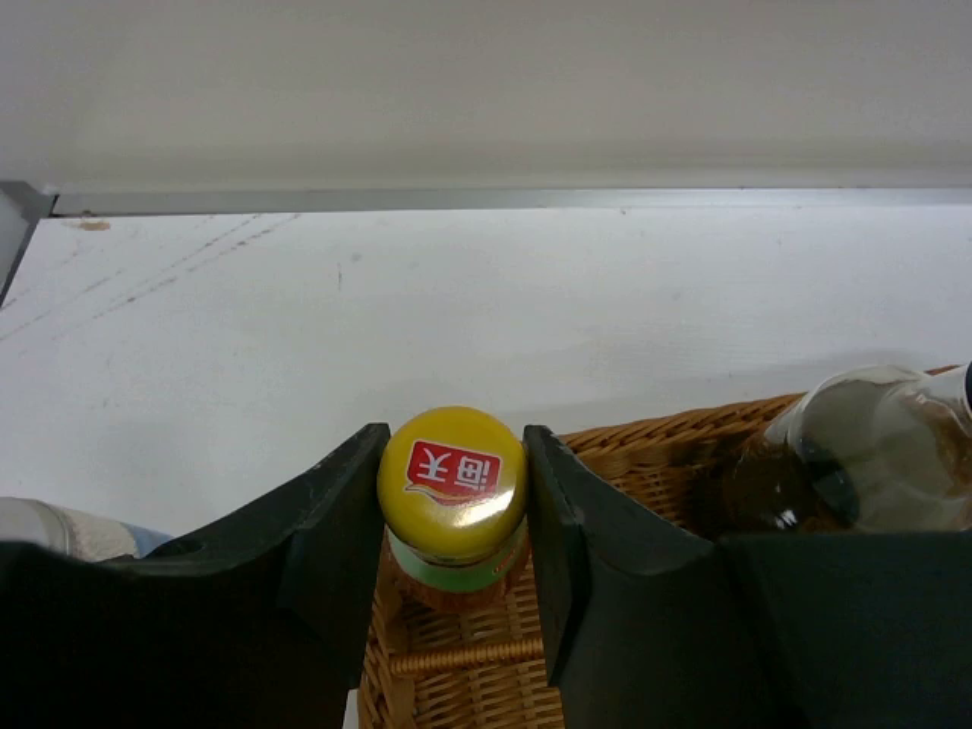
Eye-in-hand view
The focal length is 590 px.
Query: I'd like to know the width of the small bottle near <453, 463>.
(A) 6 cm
(B) 1 cm
(C) 3 cm
(D) 14 cm
Result: (C)
Query: what depth is the small bottle near <453, 463> at
(A) 12 cm
(B) 26 cm
(C) 6 cm
Result: (A)
Query: Could you estimate how far the brown wicker tray is from the camera?
(A) 31 cm
(B) 47 cm
Result: (A)
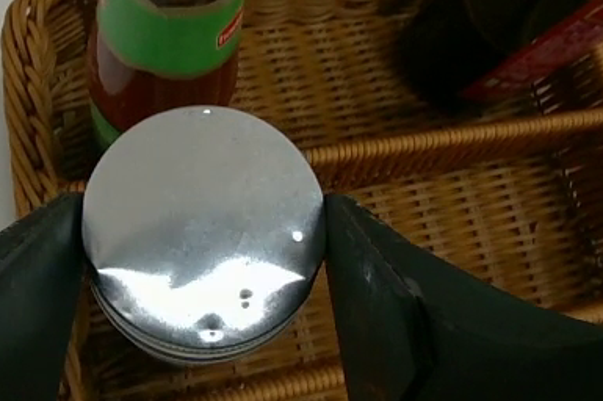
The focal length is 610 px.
Query: I'd like to know the width of the silver-lid jar.
(A) 4 cm
(B) 7 cm
(C) 11 cm
(D) 5 cm
Result: (D)
Query: what depth is the brown wicker tray at
(A) 46 cm
(B) 105 cm
(C) 70 cm
(D) 31 cm
Result: (D)
Query: Could you estimate how far the silver-lid jar is from the camera?
(A) 13 cm
(B) 7 cm
(C) 4 cm
Result: (A)
